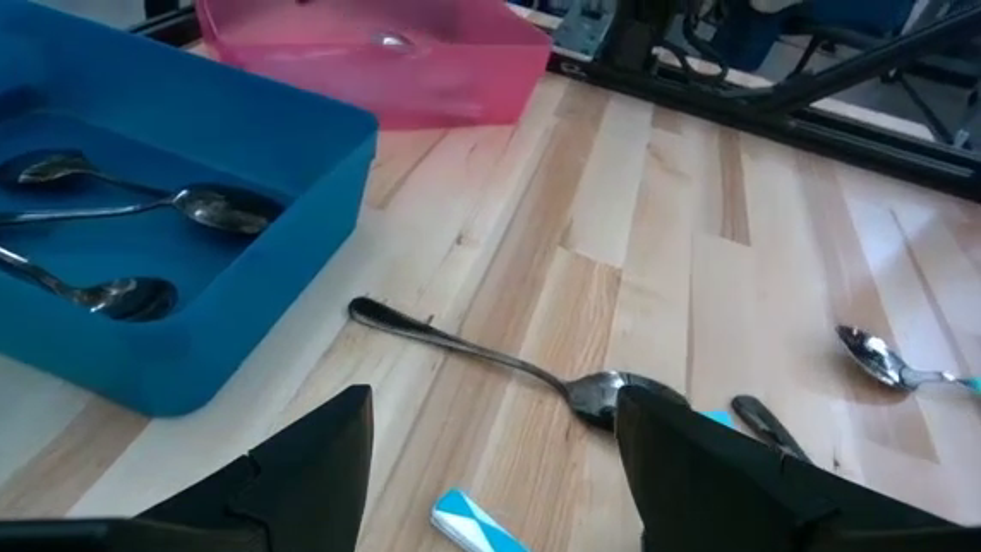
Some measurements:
how much left or right till im lined up with the spoon @ (878, 360)
Give it in cm. Tell me briefly.
=> From here, 23.8 cm to the right.
what in-plane offset gets the end effector aligned with the blue tray @ (21, 78) in the wrist cam view
Give it in cm. Reply in plain English.
=> 28.0 cm to the left and 7.7 cm up to line up with the blue tray @ (21, 78).
How far forward is the blue tray @ (21, 78), measured from the fingertips along where the gripper points (cm)? Tell me briefly.
=> Approx. 28.2 cm.
How far must the end effector move forward until its tips are level with the spoon @ (878, 360) (cm)? Tell me briefly.
=> Approximately 19.2 cm.
